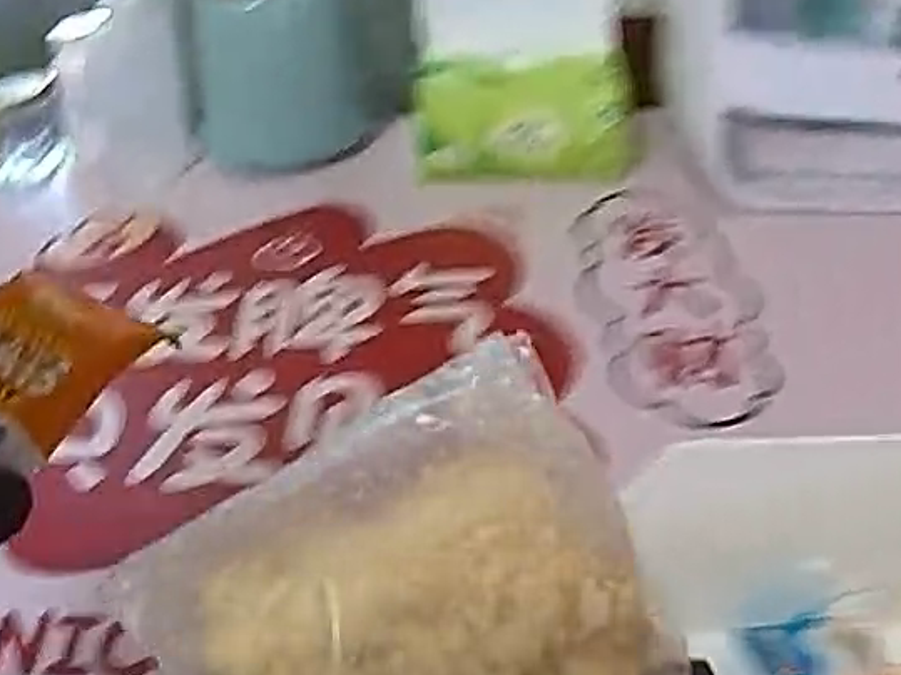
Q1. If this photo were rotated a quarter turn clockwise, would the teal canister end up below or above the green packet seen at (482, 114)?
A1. above

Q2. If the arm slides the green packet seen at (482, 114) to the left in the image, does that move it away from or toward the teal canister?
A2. toward

